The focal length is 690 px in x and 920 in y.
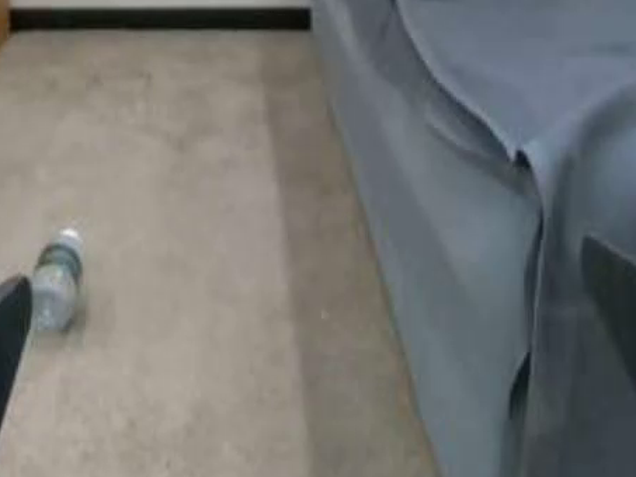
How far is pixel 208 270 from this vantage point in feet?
3.054

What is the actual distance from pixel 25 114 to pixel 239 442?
890 millimetres

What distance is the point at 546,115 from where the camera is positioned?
0.464m

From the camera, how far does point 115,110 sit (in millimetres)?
1372

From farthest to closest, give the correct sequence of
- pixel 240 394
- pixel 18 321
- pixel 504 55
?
pixel 240 394 > pixel 504 55 > pixel 18 321

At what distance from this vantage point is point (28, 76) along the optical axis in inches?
59.69

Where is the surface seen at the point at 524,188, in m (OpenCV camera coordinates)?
(0.124, -0.023, 0.432)

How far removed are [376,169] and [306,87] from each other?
74.8 centimetres

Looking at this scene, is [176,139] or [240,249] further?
[176,139]

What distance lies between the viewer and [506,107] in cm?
49.3

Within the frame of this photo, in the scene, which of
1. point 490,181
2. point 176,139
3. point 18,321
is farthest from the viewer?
point 176,139

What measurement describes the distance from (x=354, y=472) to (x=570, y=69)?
1.093 ft

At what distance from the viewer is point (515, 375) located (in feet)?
1.489

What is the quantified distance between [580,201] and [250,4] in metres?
1.569

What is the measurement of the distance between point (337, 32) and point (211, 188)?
0.278m

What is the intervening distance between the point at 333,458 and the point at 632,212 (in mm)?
371

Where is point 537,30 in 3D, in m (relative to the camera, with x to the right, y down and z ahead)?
(0.194, -0.141, 0.633)

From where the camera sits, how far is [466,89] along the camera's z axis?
0.539 meters

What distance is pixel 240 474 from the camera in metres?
0.659

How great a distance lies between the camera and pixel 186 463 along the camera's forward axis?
663 mm

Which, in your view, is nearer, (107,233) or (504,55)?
(504,55)

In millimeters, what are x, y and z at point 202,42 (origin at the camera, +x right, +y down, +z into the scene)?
(-302, -382, 1761)

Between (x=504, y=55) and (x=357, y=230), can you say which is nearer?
(x=504, y=55)
